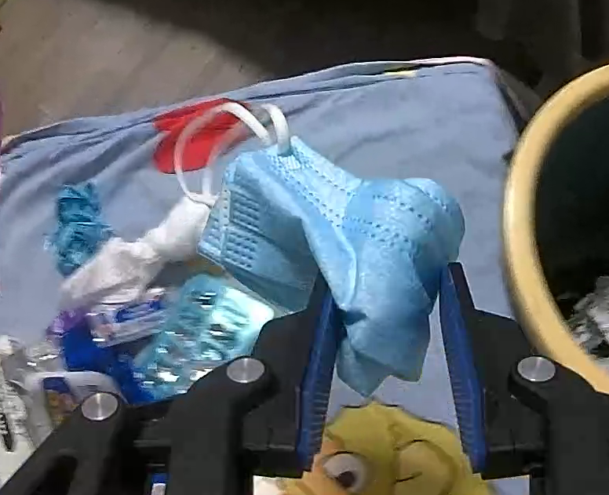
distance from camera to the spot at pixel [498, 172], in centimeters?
28.7

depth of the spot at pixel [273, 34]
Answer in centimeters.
74.6

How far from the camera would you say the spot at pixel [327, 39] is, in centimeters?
70.6

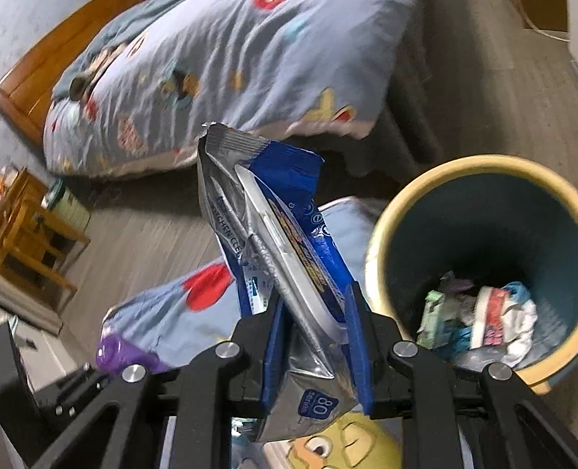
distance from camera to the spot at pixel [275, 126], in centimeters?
44.2

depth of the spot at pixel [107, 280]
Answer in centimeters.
104.8

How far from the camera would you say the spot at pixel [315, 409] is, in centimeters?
10.2

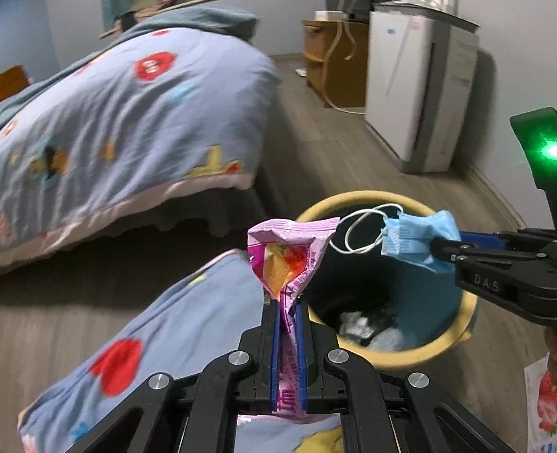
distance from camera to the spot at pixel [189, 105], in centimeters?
31.4

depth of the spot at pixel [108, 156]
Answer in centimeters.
38.4

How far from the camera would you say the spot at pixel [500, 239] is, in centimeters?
15.3

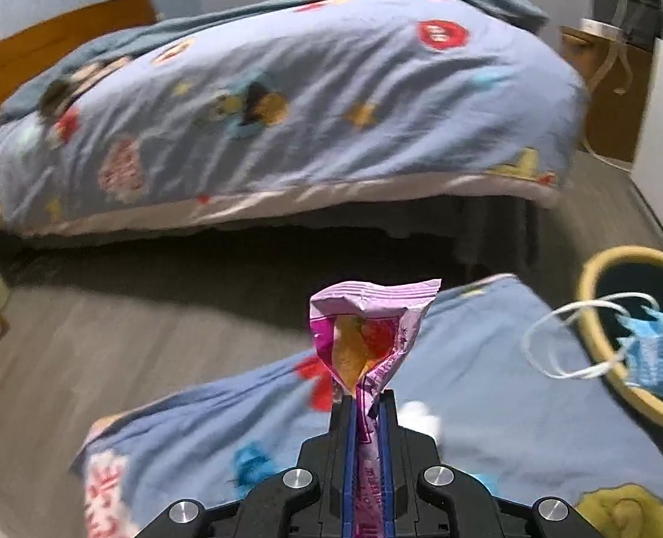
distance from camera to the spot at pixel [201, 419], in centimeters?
30.0

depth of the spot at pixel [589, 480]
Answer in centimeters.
20.4

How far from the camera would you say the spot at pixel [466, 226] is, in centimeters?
54.5

